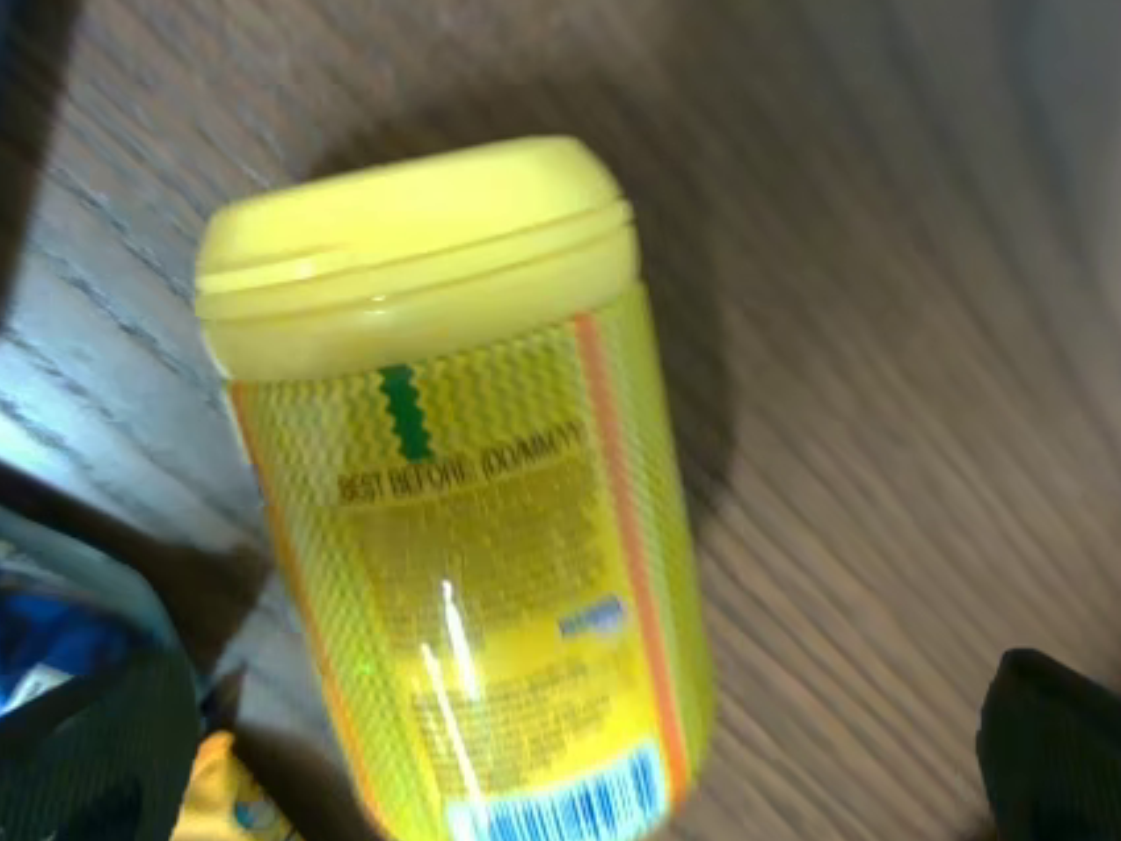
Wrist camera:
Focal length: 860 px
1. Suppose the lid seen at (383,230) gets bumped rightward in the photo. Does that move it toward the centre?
yes
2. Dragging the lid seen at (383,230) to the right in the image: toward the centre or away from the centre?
toward the centre
